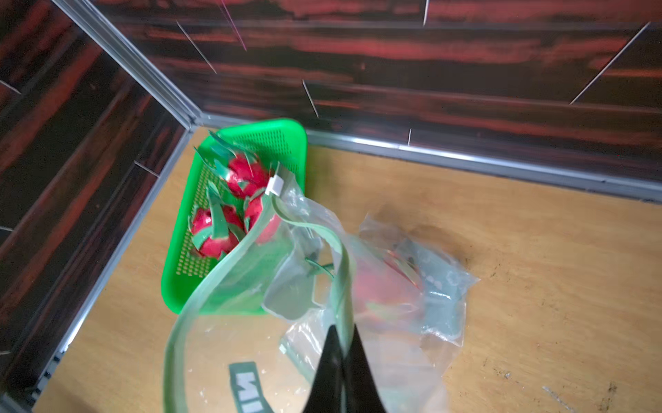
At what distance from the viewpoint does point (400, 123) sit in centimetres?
49.4

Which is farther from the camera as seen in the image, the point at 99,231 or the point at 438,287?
the point at 99,231

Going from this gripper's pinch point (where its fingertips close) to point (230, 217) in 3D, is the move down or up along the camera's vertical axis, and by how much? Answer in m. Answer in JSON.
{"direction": "up", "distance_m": 0.028}

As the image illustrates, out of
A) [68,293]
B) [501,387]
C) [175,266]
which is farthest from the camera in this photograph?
[68,293]

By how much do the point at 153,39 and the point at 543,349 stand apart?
92.4cm

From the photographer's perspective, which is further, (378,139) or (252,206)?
(378,139)

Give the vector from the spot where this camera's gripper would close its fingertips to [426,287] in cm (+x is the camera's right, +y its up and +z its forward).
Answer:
(16.4, -8.9, 32.2)

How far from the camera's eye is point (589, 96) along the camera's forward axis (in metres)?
0.33

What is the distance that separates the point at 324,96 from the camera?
494 mm

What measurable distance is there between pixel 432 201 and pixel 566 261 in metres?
0.24

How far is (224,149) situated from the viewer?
0.53 m

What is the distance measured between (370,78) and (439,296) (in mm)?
381

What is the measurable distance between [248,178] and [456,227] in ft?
1.41

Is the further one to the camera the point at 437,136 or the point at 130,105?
the point at 130,105

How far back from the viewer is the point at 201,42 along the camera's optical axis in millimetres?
469

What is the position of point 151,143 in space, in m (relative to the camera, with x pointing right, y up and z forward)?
(-0.538, 0.169, 0.675)

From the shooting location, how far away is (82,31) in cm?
50.0

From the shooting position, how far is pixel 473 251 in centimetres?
43.5

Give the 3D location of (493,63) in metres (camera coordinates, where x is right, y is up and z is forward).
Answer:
(0.223, 0.186, 0.325)

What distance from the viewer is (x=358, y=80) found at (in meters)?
0.43

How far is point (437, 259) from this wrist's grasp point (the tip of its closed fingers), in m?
0.39

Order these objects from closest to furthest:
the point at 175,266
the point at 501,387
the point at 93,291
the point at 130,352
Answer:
the point at 501,387 → the point at 175,266 → the point at 130,352 → the point at 93,291

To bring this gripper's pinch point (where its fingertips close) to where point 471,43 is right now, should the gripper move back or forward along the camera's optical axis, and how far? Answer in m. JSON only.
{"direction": "forward", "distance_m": 0.216}

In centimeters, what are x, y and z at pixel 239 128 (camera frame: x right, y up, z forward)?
(-22.1, 16.5, 53.3)

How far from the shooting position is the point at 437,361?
0.38 m

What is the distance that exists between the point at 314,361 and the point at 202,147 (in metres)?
0.48

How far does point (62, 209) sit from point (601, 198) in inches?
44.30
